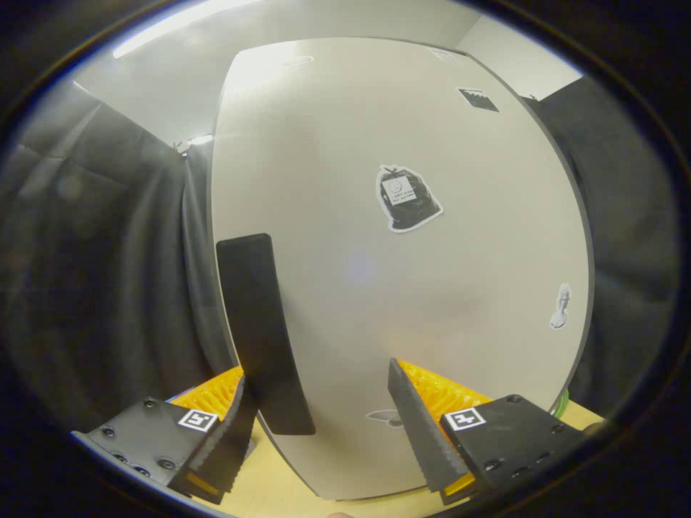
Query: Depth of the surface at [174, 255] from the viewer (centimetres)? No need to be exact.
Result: Depth: 68 cm.
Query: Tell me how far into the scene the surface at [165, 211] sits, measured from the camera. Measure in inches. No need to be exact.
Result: Its depth is about 26 in.
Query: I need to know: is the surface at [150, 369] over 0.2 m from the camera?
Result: yes
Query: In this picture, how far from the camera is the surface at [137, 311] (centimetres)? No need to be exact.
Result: About 45 cm from the camera.
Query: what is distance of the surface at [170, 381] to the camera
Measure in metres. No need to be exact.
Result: It's about 0.46 m away.
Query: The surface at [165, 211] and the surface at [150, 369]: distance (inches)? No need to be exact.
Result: Roughly 24 in.
